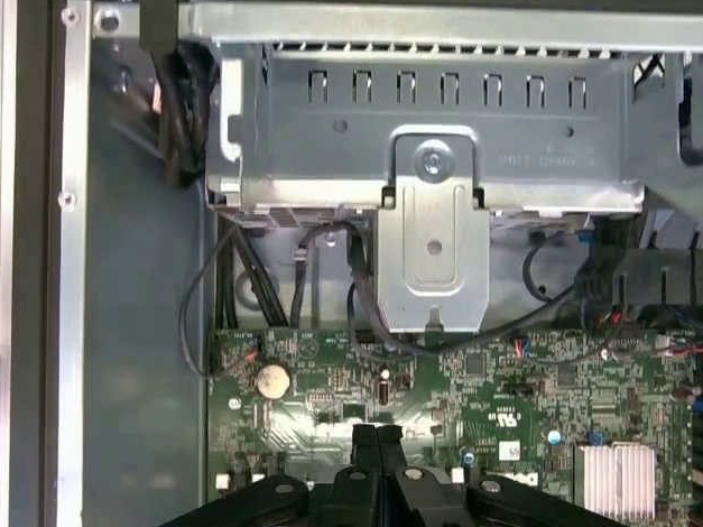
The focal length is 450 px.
* **sensor-to-coin battery at pixel 270,379 distance:** 10.3 inches
* **dist the spot at pixel 501,453 to the coin battery at pixel 270,379:** 5.9 inches
* **depth reading for the spot at pixel 442,385:** 10.7 inches
* **closer to camera (the spot at pixel 501,453 vs the spot at pixel 699,218):** The spot at pixel 699,218
* **direct distance the spot at pixel 177,153–the spot at pixel 699,218:** 7.9 inches
* **the spot at pixel 699,321 depth from viewpoint:** 10.8 inches
